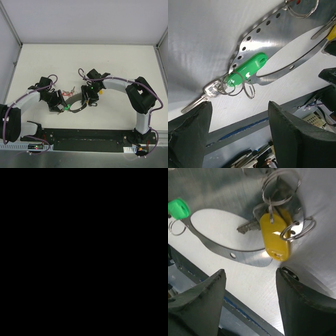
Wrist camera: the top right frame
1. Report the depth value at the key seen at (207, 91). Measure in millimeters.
Around 149 millimeters
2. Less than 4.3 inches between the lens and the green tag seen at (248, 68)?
No
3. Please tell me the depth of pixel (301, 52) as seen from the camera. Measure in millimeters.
Around 207 millimeters
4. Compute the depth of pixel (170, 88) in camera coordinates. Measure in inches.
Around 4.6 inches
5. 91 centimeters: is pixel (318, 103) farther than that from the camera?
No
